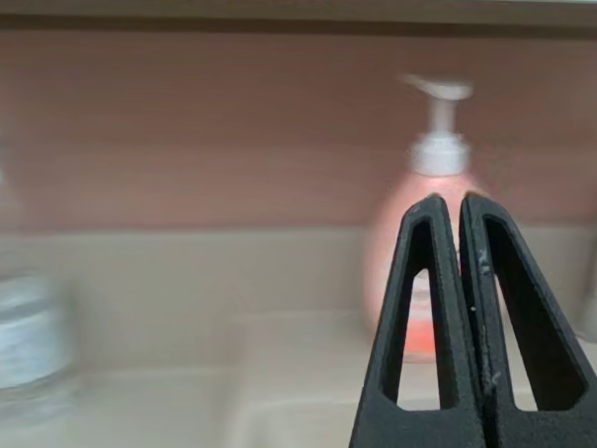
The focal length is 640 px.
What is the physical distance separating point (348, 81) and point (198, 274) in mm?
198

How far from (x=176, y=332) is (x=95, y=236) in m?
0.10

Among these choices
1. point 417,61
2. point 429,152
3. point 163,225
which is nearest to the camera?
point 429,152

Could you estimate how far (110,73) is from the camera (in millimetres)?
498

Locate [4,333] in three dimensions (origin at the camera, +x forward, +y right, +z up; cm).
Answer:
(49.0, -20.7, -7.9)

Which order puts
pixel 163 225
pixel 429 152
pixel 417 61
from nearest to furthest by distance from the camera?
pixel 429 152 < pixel 417 61 < pixel 163 225

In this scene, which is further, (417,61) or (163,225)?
(163,225)

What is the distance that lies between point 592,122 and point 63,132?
417 mm

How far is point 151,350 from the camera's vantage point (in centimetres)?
56.7

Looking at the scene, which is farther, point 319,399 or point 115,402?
point 115,402

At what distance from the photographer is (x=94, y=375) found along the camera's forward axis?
0.58m

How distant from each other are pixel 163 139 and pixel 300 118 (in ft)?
0.35

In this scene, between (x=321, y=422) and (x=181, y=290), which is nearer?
(x=321, y=422)

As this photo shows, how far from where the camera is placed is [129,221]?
1.781 ft

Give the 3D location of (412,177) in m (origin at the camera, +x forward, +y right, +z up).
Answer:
(0.448, 0.081, 0.033)

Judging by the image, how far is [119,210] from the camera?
0.54m

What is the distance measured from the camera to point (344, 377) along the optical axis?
1.574ft

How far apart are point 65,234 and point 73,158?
6.3 centimetres

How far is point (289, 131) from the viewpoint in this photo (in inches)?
20.15

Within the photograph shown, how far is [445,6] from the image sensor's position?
1.139ft

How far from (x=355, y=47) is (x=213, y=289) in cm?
22.7

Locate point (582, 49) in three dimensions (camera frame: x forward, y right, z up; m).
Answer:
(0.482, 0.223, 0.138)

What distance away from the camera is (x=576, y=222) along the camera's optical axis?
538 mm
